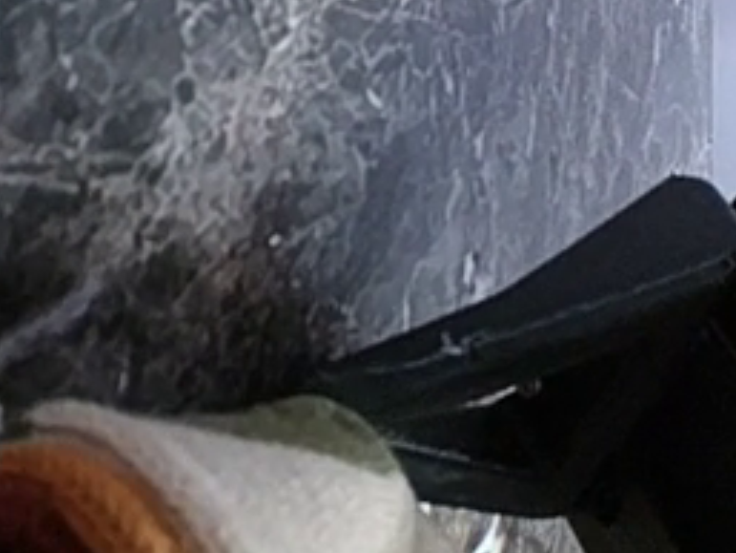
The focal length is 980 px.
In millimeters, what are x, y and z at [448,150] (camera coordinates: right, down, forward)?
(15, -23, 182)

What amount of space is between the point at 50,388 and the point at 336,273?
0.060 meters

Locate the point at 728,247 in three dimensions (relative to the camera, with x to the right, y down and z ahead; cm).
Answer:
(5.9, -0.3, 15.3)

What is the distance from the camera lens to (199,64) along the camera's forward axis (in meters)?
0.110

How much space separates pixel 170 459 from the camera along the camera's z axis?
63mm

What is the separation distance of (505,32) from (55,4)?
0.452 ft

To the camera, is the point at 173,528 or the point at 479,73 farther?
the point at 479,73

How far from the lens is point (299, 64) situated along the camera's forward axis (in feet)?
0.427

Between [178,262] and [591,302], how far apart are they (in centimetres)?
6.4

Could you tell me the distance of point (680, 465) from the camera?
168mm

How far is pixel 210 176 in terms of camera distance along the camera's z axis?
11.5 cm

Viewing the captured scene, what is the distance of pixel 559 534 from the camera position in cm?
31.2

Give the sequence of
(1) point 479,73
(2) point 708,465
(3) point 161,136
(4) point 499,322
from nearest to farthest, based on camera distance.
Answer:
(3) point 161,136 → (4) point 499,322 → (2) point 708,465 → (1) point 479,73

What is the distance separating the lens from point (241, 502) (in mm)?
65

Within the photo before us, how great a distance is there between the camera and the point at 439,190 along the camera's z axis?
18.1 centimetres

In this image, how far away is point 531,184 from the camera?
0.234 meters

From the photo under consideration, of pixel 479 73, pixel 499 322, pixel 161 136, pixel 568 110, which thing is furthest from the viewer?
pixel 568 110

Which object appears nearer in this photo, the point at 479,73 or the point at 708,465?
the point at 708,465

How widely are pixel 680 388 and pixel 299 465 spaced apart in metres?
0.108

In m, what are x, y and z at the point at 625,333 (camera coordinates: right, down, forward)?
(0.039, 0.009, 0.146)

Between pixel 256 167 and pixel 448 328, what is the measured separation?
0.035 metres

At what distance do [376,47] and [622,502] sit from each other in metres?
0.095

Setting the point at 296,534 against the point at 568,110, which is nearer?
the point at 296,534
